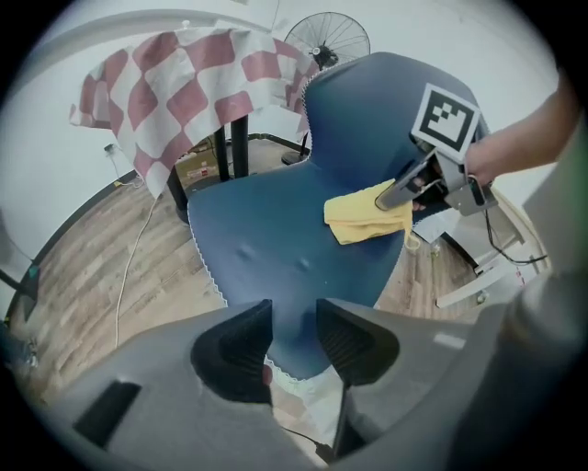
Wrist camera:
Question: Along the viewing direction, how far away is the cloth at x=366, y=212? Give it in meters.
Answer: 0.226 meters

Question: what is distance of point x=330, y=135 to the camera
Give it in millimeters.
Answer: 334 millimeters

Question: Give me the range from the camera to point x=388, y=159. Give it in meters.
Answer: 0.265 meters

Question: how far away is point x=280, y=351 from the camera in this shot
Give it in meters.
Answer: 0.134 meters

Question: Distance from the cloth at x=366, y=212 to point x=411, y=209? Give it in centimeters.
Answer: 7.6 centimeters

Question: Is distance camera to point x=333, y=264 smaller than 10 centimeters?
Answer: nope

